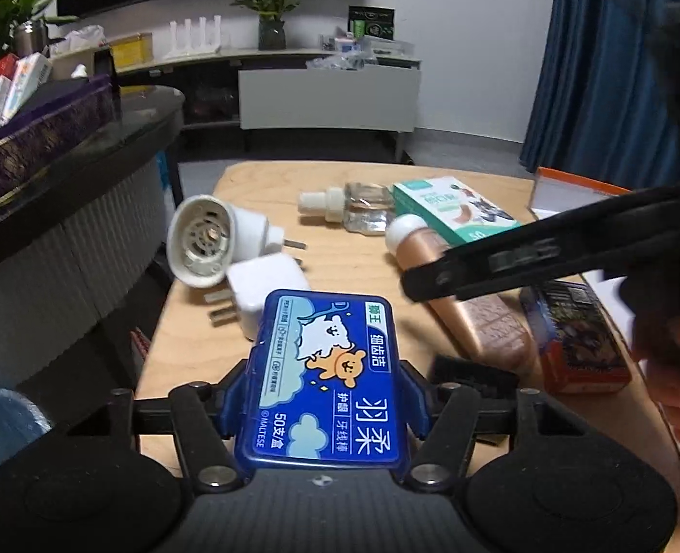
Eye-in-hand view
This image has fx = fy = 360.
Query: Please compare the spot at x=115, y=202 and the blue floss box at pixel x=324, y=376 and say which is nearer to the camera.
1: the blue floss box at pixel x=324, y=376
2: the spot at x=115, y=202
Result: 1
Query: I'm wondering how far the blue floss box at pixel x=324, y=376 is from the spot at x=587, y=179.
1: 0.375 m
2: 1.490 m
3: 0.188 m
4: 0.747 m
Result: 1
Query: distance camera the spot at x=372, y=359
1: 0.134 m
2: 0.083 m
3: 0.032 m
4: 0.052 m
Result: 1
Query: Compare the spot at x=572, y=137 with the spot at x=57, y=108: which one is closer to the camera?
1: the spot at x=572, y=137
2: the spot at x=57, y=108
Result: 2
